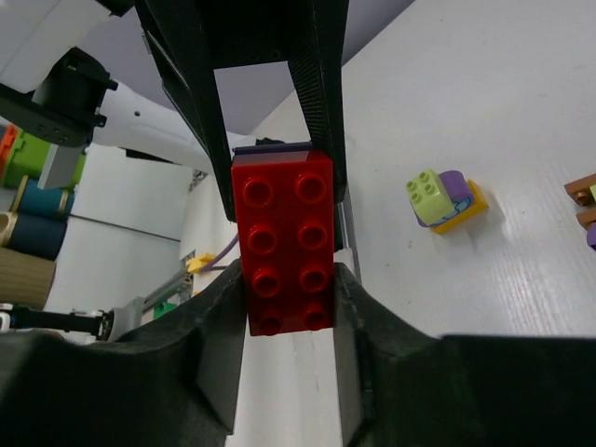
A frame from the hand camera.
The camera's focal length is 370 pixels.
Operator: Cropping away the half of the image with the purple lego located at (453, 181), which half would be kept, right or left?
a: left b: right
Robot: a
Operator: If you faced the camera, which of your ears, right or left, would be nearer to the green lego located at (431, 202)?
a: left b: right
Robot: a
